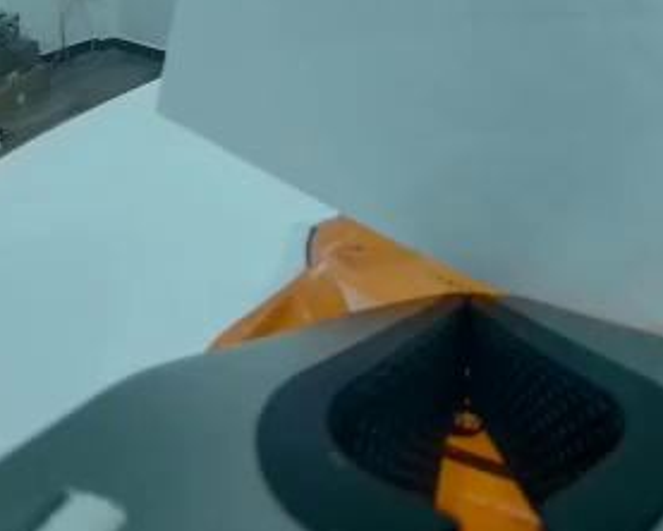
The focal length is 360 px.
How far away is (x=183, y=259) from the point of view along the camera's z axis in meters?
0.213

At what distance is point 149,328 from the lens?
0.200 m

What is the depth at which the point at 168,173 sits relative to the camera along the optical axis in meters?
0.256

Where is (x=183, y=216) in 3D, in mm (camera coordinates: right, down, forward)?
(-92, -26, 232)

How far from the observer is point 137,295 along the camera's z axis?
0.676 ft

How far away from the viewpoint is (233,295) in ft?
0.666

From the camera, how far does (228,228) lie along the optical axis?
0.230m

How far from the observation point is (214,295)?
0.665 feet

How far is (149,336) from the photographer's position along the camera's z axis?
0.199m

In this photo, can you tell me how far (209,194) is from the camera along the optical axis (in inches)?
9.69
